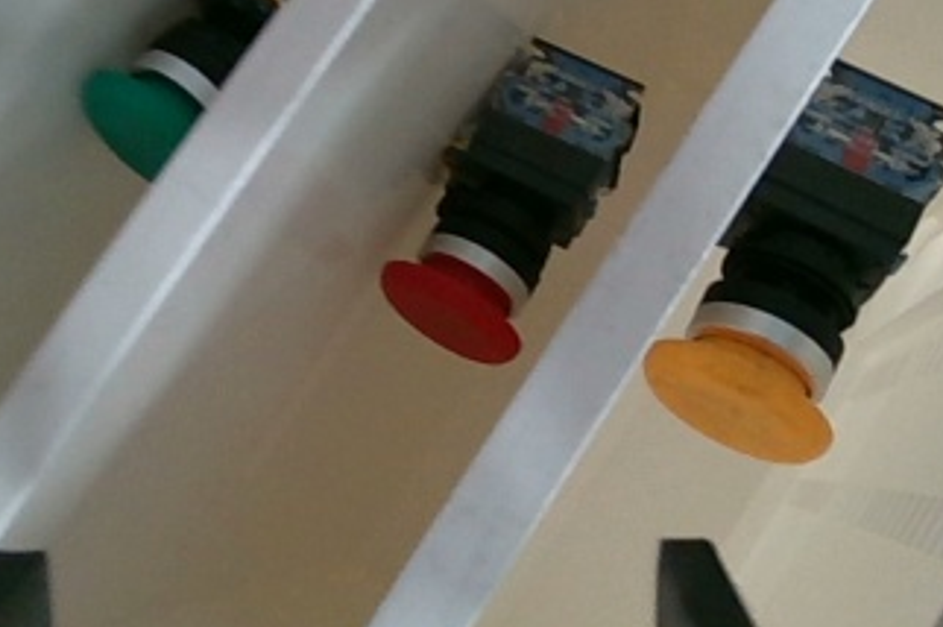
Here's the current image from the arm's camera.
In the wrist cam view, is the green cap up or down from where the gripper points, and by how much? Tell me briefly.
=> Estimate: 2.5 inches up.
Along the direction of approach, how far does the green cap lie ahead of the tips? Tell me briefly.
=> About 3.2 inches along the axis.
left or right of the jaws: the green cap
Answer in a sentence.
=> I'm going with left.
